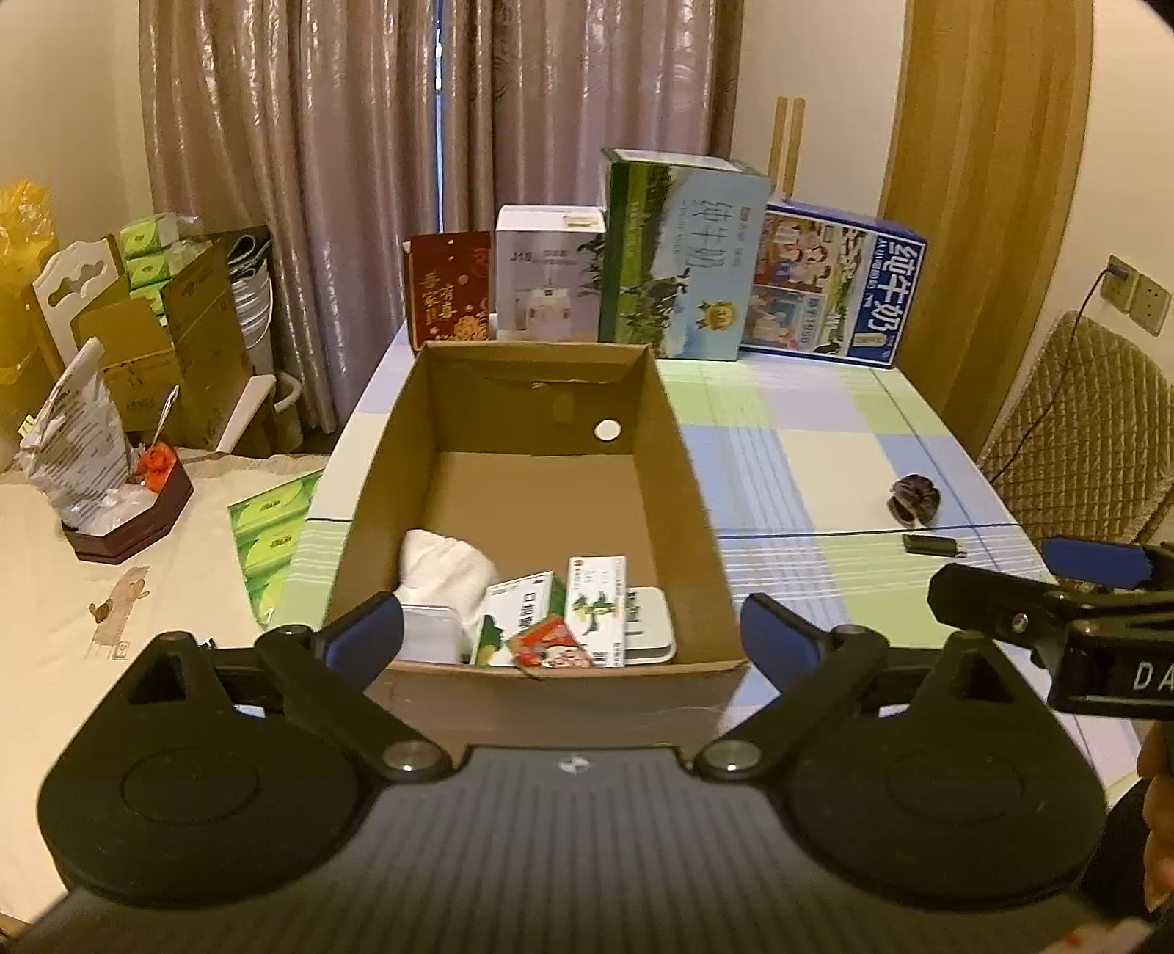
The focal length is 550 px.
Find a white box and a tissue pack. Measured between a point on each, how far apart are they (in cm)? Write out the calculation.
White box: pixel (547, 272), depth ≈ 65.7 cm
Tissue pack: pixel (271, 536), depth ≈ 69.0 cm
Gap across the image ≈ 52.2 cm
Depth gap = 69.0 − 65.7 = 3.3 cm
Total distance = √(gap across the image² + depth gap²) = √(52.2² + 3.3²) = 52.3 cm
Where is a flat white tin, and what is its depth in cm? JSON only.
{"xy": [649, 624], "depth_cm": 37.2}
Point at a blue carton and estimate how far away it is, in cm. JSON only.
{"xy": [833, 283], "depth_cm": 70.6}
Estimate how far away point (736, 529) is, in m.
0.505
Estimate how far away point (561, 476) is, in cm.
54.6
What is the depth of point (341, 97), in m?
1.184
